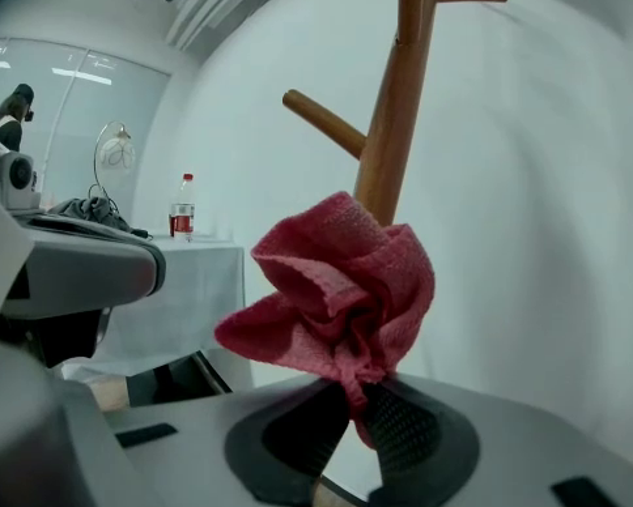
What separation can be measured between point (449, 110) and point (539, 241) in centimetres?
26.6

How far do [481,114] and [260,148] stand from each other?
576 millimetres

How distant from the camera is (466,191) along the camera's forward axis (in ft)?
0.808

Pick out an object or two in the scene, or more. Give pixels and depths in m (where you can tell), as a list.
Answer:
- bunched red cloth [336, 301]
- side peg [326, 122]: 0.139 m

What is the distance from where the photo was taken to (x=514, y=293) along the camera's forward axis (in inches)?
7.52

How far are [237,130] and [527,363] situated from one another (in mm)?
1055

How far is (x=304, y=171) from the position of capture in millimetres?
461

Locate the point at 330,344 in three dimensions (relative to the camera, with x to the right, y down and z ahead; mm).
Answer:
(6, 45, 93)

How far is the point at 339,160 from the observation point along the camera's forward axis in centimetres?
39.7

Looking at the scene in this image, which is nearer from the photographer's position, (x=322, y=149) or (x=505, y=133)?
(x=505, y=133)

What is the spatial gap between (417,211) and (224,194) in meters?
0.690

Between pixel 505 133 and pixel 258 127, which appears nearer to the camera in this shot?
pixel 505 133

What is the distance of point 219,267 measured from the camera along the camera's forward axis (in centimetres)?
58.5

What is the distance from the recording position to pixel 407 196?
0.308m

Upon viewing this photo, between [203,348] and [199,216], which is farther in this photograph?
[199,216]

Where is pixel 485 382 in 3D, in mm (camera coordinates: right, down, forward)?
(259, 202, 198)

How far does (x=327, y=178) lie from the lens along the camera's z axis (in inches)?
16.31

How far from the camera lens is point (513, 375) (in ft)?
0.564
